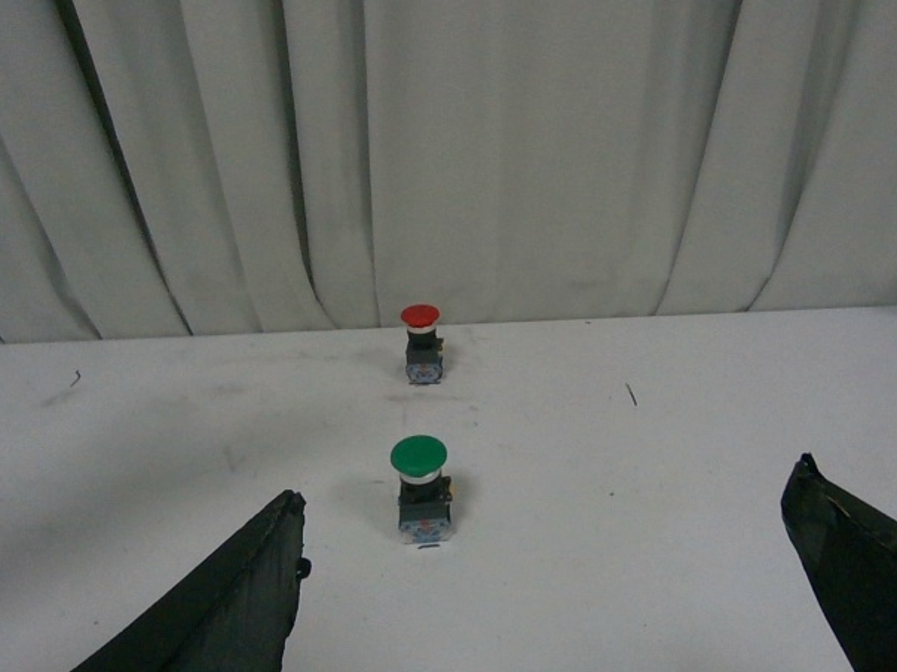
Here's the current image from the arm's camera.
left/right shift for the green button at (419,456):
left: 4.5 cm
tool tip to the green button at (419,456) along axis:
23.1 cm
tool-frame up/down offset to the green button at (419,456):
down: 18.1 cm
